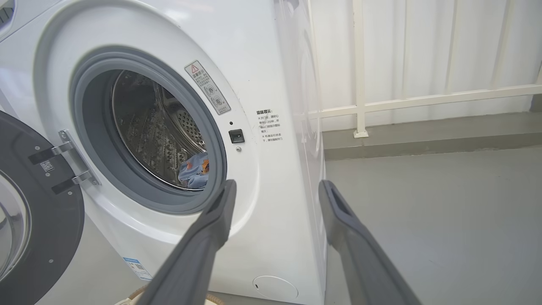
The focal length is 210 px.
What's the range from the camera to the white railing seen at (360, 85)?
A: 56cm
B: 95cm
B
The point at (274, 65) is how far from the camera?
A: 14cm
B: 24cm
C: 77cm
D: 43cm
B
What distance separates the point at (380, 225) from the camera?
A: 67cm
B: 32cm
C: 7cm
D: 15cm
A
Can you tell how far the point at (349, 159) is from the camera?
A: 105cm
B: 50cm
A
depth of the point at (352, 155)
A: 200cm
B: 102cm
C: 27cm
D: 53cm
B
